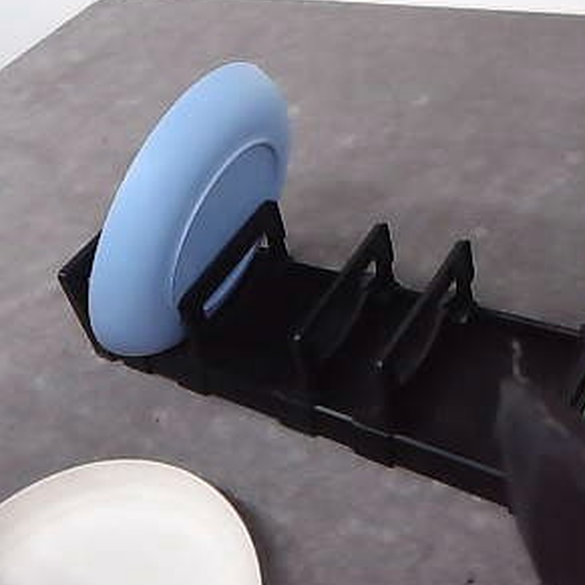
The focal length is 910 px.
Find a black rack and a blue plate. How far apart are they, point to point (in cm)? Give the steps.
Black rack: pixel (407, 362), depth: about 50.4 cm
Blue plate: pixel (212, 161), depth: about 50.7 cm
Gap in the image plane: about 15.5 cm
Depth gap = 50.7 - 50.4 = 0.3 cm
Distance = sqrt(gap in the image plane^2 + depth gap^2) = sqrt(15.5^2 + 0.3^2) = 15.5 cm
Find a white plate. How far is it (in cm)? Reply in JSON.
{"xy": [113, 569], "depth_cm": 49.9}
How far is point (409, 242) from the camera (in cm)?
64.2
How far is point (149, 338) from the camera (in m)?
0.547
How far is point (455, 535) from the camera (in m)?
0.461
